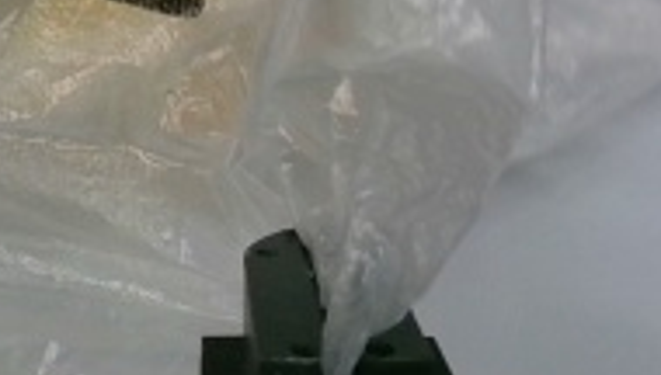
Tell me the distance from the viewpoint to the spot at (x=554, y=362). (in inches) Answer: Around 8.3 in
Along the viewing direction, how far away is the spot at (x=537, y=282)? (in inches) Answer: Around 8.9 in
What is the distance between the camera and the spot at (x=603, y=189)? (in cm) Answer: Around 24.5 cm
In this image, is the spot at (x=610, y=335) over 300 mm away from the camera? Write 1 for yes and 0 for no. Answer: 0
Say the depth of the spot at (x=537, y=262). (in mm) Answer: Around 230 mm
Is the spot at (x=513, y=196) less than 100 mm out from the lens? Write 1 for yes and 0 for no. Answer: 0
